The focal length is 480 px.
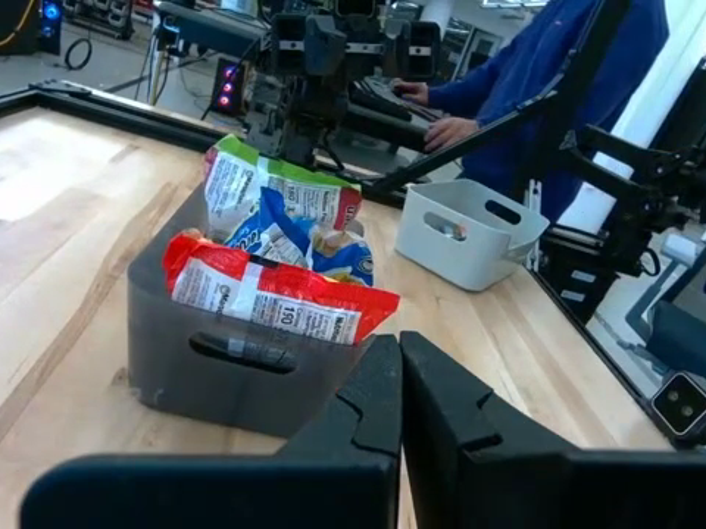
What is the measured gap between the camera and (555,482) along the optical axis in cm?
3.8

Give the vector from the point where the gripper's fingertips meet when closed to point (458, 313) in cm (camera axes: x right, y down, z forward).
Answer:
(10.2, 3.2, 39.7)

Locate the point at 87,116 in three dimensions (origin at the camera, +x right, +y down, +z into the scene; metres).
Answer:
(-0.376, -0.209, 0.670)

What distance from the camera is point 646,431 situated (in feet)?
1.369

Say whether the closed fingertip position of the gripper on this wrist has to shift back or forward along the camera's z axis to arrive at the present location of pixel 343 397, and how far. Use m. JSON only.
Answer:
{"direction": "back", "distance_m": 0.036}

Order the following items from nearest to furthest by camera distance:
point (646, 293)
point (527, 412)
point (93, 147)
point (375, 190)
point (527, 412) → point (93, 147) → point (375, 190) → point (646, 293)

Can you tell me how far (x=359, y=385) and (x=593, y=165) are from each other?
0.794m

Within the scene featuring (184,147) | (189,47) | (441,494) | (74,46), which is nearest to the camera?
(441,494)

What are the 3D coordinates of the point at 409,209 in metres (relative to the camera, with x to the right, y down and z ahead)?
(0.068, -0.066, 0.577)

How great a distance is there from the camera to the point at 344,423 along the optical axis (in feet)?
0.213

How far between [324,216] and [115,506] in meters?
0.315

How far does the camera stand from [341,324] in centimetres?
23.6

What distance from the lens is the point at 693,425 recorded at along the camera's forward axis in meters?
0.396

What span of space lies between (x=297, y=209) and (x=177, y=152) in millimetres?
403

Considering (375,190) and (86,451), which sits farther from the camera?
(375,190)

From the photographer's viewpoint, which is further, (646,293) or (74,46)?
(74,46)

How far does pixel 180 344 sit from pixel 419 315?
0.279 meters

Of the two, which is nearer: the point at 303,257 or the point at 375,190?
the point at 303,257

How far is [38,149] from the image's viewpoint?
0.534 meters

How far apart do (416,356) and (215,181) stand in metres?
0.273

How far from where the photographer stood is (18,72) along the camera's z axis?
11.683ft

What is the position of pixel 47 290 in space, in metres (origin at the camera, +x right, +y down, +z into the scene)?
(-0.215, 0.018, 0.332)

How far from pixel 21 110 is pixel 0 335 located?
46.9cm

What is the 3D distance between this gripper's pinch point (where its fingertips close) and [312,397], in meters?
0.166

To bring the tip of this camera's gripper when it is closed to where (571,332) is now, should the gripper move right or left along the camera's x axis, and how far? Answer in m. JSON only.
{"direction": "right", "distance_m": 0.245}

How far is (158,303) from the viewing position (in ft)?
0.755

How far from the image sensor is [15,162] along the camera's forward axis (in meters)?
0.487
